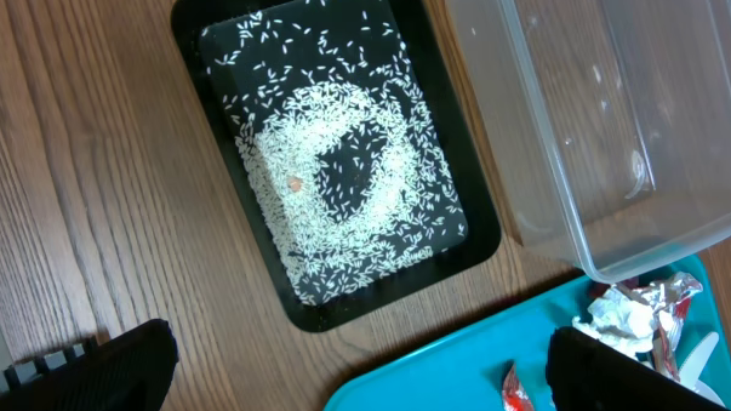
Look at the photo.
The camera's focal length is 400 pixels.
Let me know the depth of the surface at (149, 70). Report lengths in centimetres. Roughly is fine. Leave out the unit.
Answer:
31
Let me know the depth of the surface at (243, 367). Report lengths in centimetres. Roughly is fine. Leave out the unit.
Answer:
33
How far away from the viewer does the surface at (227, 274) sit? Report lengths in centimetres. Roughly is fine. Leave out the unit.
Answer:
33
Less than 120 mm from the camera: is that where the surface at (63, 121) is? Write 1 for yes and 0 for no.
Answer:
0
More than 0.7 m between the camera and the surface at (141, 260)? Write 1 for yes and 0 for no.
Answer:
0
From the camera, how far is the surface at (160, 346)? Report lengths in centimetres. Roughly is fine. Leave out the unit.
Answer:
9
